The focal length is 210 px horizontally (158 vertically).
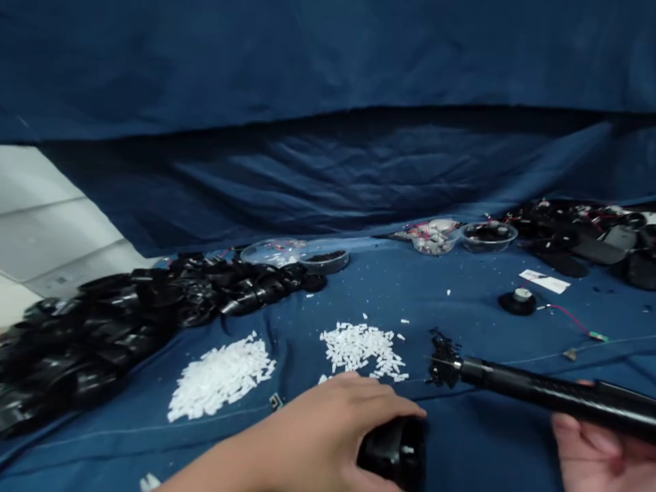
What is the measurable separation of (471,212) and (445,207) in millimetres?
90

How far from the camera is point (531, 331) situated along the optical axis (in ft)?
0.903

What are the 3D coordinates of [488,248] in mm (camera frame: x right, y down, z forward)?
(404, 11, 467)

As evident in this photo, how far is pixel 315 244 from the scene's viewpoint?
0.676 m

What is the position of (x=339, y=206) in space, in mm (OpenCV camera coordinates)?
(33, -135, 566)

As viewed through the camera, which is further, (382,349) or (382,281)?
(382,281)

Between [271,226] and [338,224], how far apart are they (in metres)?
0.171

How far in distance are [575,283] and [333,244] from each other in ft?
1.968

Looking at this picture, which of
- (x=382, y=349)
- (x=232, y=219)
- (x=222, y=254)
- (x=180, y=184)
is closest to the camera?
(x=382, y=349)

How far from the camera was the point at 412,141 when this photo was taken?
1.427 feet

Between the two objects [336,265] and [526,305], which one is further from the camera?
[336,265]

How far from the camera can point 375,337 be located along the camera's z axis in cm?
33.9

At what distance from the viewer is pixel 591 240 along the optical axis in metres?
0.385

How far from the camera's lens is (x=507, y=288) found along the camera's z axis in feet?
1.180

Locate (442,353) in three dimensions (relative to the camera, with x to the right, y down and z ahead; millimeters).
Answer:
(164, 209, 284)

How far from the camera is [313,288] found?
1.621 ft

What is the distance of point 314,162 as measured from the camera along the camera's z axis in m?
0.479

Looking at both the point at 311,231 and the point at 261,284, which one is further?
the point at 311,231

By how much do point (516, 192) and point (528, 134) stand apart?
208 mm

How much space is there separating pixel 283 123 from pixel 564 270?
0.688 meters

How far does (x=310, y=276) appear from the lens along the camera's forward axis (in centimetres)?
51.6

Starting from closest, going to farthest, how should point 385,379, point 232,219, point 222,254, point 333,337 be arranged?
point 385,379 < point 333,337 < point 232,219 < point 222,254

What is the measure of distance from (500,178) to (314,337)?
67.8cm
